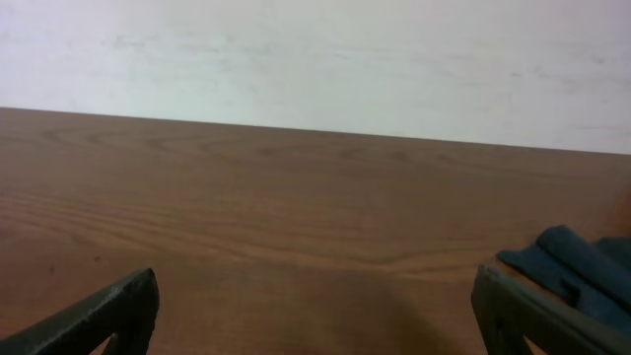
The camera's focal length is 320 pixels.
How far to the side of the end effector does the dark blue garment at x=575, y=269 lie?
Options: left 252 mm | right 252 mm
right 252 mm

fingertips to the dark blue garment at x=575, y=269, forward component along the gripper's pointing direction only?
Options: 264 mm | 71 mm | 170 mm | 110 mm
170 mm

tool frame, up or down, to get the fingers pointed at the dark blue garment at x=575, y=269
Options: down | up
down

